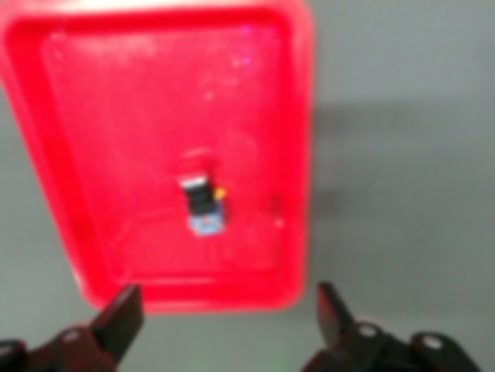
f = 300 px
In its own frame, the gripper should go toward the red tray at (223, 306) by 22 mm left and 101 mm down.
